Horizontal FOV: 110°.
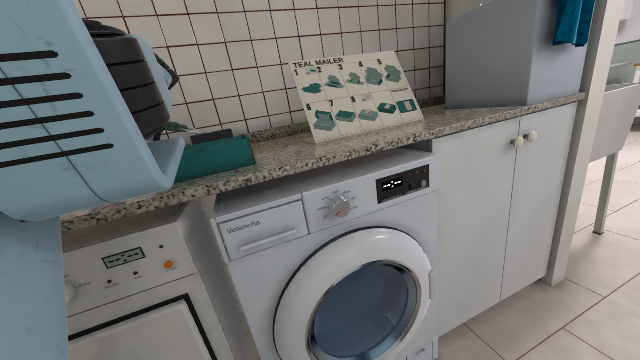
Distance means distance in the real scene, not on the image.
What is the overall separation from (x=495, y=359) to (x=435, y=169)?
0.824 metres

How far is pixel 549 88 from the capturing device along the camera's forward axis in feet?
2.508

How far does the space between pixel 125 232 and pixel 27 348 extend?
0.314 metres

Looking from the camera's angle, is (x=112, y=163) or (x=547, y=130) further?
(x=547, y=130)

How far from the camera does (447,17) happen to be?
1225 mm

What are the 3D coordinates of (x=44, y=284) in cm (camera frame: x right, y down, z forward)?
(-25.3, 9.6, 20.6)

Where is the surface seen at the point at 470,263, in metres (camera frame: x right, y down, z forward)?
(0.575, 0.319, 0.858)

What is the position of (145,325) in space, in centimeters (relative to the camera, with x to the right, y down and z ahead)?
(-36.6, 30.5, 47.1)

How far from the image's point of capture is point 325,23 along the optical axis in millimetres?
1030

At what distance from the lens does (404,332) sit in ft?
2.258

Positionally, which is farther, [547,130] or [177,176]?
[547,130]

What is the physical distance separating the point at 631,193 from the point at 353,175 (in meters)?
2.555

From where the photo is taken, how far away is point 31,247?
0.668 feet

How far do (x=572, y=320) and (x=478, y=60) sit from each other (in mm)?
1138

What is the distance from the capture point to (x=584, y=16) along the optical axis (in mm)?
672

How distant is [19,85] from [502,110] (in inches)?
39.26

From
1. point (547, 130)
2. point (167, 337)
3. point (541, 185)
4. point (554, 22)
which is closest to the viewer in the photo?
point (167, 337)

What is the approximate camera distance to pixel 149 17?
2.689 feet

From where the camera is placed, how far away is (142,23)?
817 mm

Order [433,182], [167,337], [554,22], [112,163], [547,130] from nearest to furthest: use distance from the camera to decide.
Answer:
[112,163] → [167,337] → [433,182] → [554,22] → [547,130]

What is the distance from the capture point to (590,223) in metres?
1.471

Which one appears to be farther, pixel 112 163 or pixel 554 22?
pixel 554 22

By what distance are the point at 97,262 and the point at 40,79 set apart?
445mm
